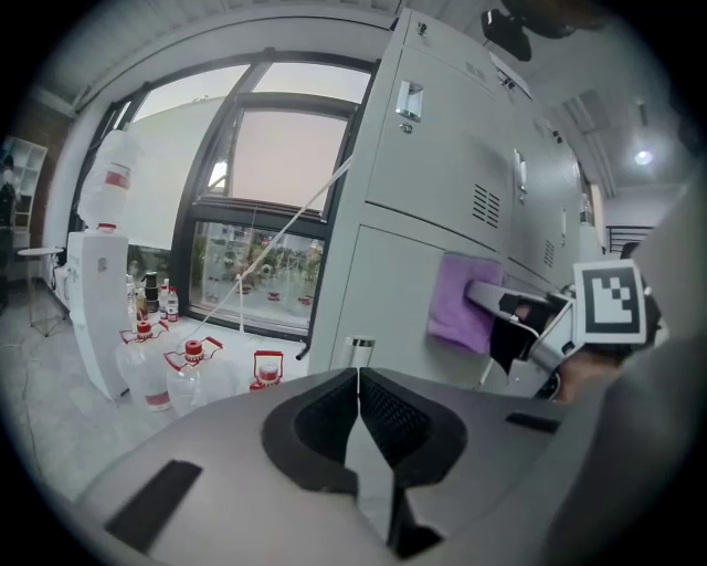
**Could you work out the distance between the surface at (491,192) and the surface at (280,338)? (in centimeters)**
Approx. 107.4 centimeters

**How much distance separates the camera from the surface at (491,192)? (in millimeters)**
Approx. 224 millimeters

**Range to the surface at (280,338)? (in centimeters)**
Approx. 90.4 centimeters

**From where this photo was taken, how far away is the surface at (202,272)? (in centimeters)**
Approx. 91.9 centimeters

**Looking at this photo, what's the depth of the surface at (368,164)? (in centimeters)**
Approx. 18.9 centimeters

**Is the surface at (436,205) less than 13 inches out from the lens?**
Yes

